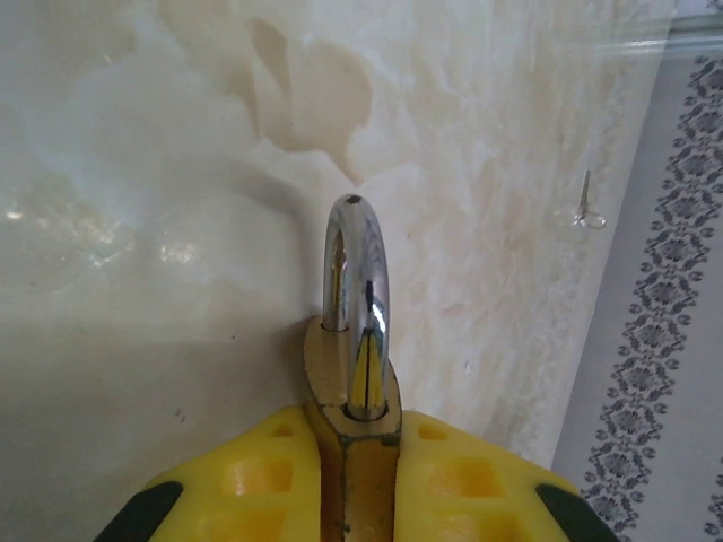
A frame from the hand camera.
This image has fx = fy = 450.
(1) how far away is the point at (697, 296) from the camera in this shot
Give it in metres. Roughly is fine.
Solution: ~0.57m
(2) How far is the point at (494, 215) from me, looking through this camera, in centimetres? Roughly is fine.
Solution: ~20cm
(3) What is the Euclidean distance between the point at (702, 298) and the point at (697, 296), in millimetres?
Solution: ~5mm
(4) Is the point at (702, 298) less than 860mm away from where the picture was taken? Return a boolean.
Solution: true
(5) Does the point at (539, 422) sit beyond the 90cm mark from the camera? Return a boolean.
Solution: false
